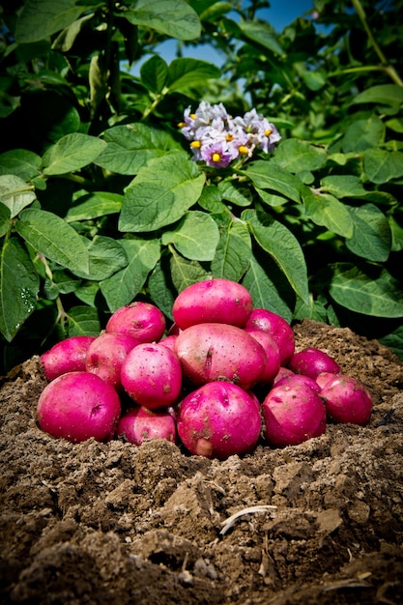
| range the red potato @ [219, 355] to the green leaf @ [280, 249] | 18.8cm. |
| breadth of the red potato @ [219, 355] | 4.9cm. |
| the pile of red potato @ [196, 377] longest visible dimension | 27.4cm. |
| front-most of the pile of red potato @ [196, 377], the green leaf @ [280, 249] | The pile of red potato. |
